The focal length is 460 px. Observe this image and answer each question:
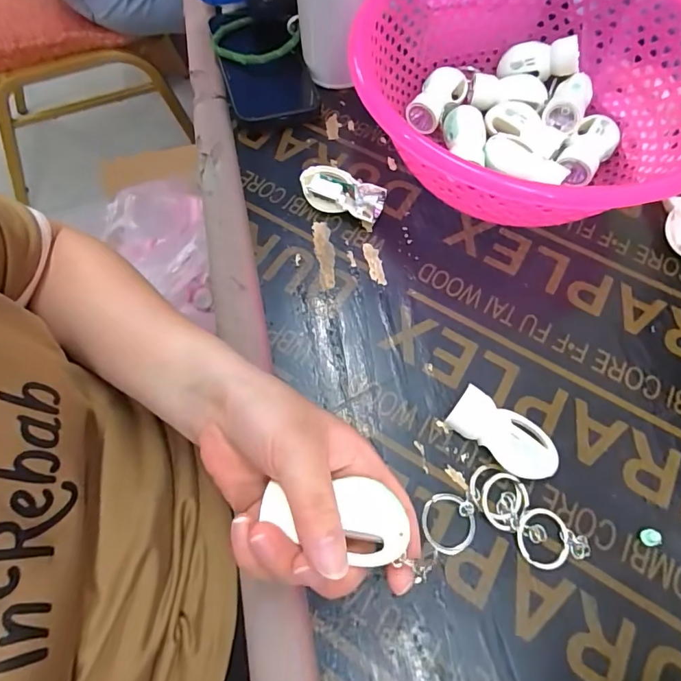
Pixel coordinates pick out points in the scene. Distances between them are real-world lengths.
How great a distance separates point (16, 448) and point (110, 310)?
0.361ft

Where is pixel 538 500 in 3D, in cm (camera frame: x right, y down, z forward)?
(11.6, 9.0, 28.1)

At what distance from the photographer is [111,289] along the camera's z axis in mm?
332

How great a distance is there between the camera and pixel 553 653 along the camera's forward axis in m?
0.26

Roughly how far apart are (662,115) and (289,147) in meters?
0.30

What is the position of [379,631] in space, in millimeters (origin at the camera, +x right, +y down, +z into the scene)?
(21, 147, 262)

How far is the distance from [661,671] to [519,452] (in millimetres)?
117

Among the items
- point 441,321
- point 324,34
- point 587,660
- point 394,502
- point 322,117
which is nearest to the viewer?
point 394,502

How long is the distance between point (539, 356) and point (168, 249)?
0.58 metres

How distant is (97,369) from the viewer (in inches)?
12.39

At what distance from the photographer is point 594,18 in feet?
1.14

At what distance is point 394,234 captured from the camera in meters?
0.35

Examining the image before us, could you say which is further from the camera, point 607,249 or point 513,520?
point 607,249

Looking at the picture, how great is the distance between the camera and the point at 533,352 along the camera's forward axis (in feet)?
1.02

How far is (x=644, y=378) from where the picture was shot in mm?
302

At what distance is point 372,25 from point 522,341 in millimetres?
251

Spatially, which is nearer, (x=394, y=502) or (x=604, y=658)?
(x=394, y=502)

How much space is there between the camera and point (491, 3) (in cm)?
35.9

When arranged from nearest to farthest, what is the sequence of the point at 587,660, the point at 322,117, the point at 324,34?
the point at 587,660 → the point at 322,117 → the point at 324,34

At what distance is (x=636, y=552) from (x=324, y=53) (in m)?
0.51

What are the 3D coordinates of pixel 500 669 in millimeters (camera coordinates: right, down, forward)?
(81, 162, 255)

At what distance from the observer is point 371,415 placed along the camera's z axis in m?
0.30

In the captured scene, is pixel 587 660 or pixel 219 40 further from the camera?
pixel 219 40
